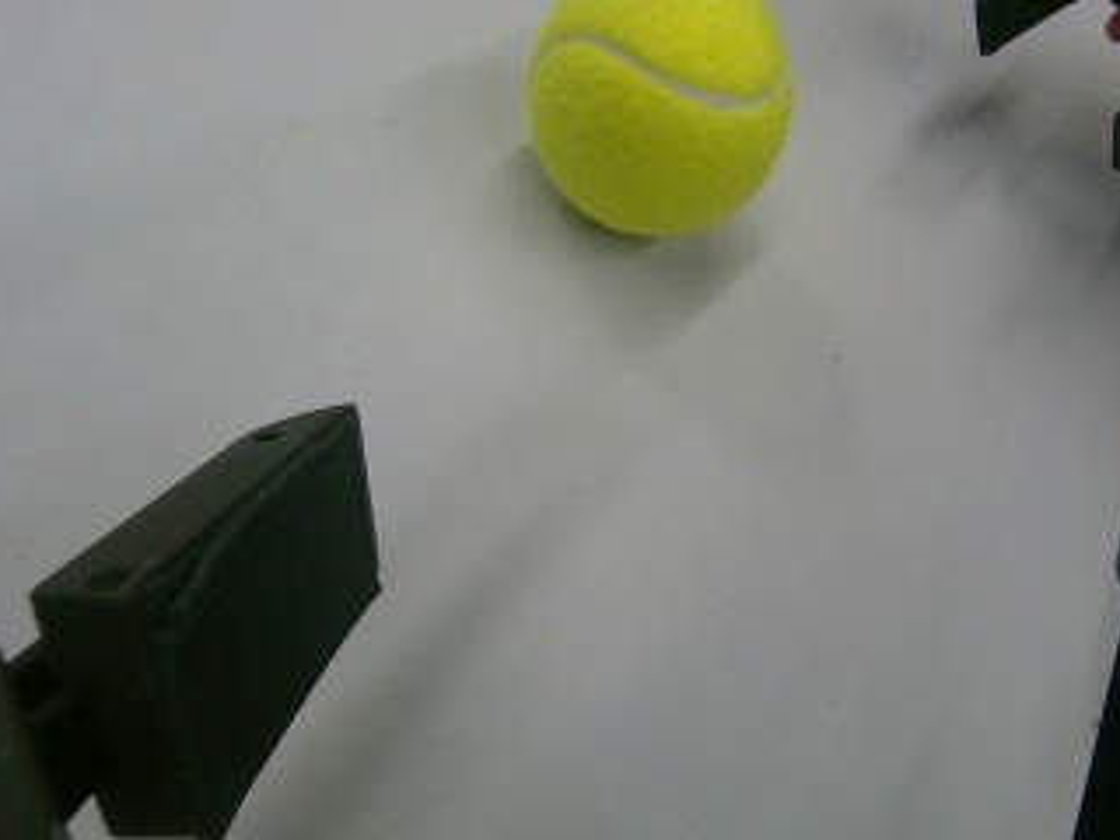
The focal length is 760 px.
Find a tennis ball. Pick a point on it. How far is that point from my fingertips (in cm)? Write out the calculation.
Where the fingertips would meet: pixel (729, 470), depth ≈ 11.4 cm
Tennis ball: pixel (663, 85), depth ≈ 16.2 cm
Forward = object depth − fingertip depth = 16.2 − 11.4 = 4.8 cm
Right of the fingertips ≈ -1.0 cm
Down from the fingertips ≈ -7.9 cm
Total distance = √(forward² + right² + down²) = √(4.8² + (-1.0)² + (-7.9)²) = 9.3 cm
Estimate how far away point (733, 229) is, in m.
0.232
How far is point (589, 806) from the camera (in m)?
0.146
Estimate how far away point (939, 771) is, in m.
0.178
